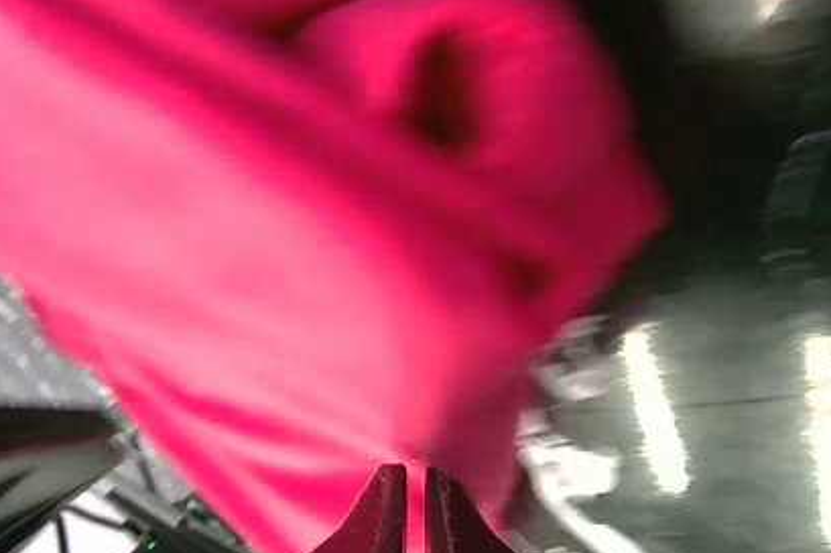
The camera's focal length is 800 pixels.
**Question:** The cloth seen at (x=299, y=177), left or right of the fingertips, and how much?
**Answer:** 1.4 cm to the left

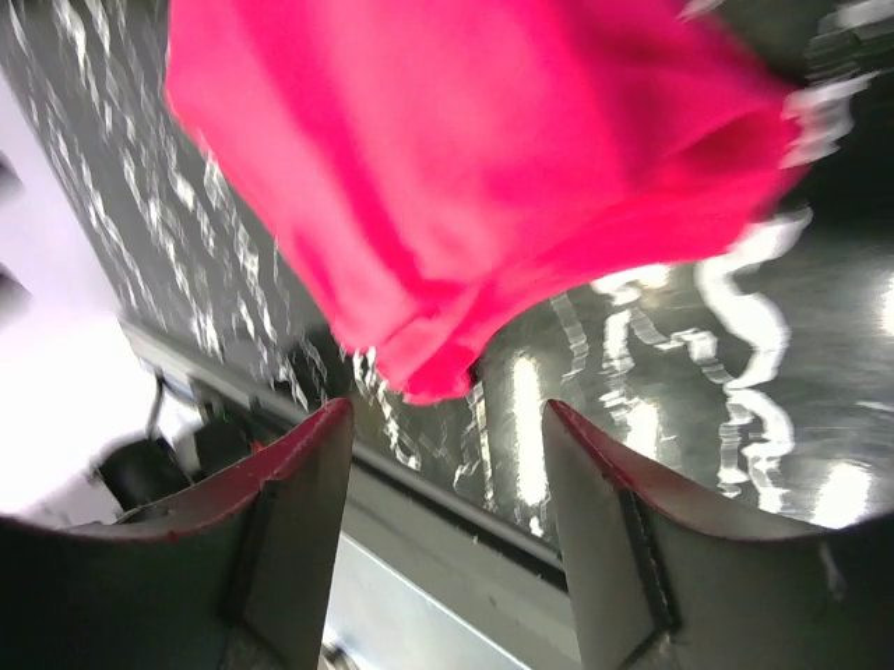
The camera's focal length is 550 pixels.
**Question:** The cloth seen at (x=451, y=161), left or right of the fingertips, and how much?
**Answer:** 0.2 cm to the right

